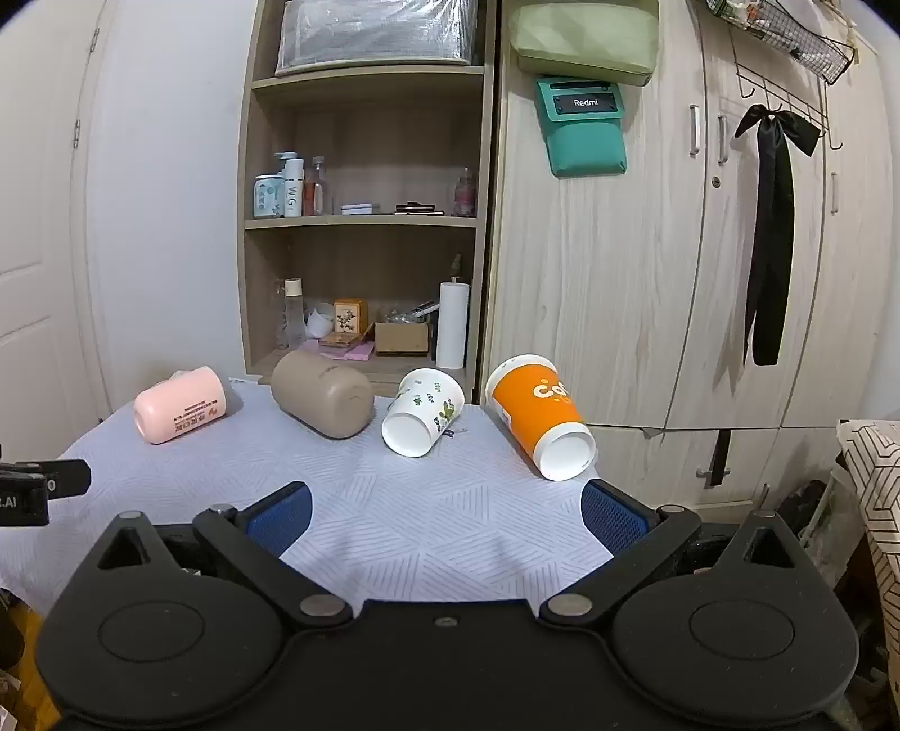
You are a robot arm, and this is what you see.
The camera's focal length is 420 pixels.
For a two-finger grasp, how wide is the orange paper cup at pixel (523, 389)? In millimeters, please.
68

